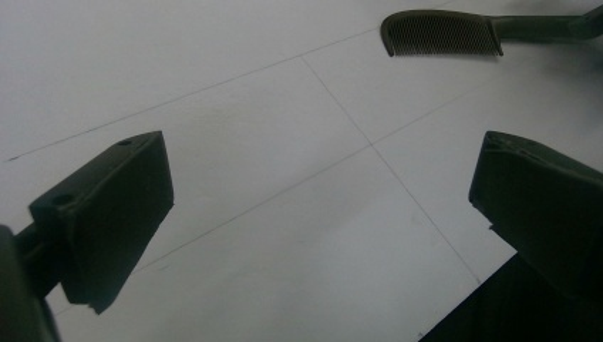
**Question:** Do you think the comb at (443, 34) or the spot at (457, 268) is closer to the camera? Answer in a sentence.
**Answer:** Checking the comb at (443, 34) against the spot at (457, 268), the one with less depth is the spot at (457, 268).

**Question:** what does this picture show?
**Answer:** it's a view between two dark gripper fingers of a whitish surface with thin lines on it and a dark comb near the top right.

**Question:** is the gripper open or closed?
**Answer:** open

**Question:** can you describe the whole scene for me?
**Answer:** a dark comb with a handle lies near the top right of a pale surface marked with thin straight lines. two dark gripper fingers stick in from the left and right sides. the bottom right corner is very dark, past the edge of the pale surface.

